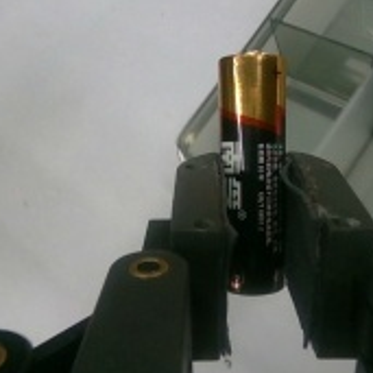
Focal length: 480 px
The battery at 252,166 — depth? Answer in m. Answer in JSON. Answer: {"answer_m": 0.090}
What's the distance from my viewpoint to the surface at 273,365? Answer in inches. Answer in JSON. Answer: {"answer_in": 6.9}
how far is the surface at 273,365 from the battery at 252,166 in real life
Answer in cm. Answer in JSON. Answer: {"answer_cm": 11.3}
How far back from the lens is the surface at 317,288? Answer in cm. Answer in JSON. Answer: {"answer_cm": 7.7}
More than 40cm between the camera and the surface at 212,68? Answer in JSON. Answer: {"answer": false}
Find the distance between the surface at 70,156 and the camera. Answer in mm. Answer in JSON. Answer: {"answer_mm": 254}
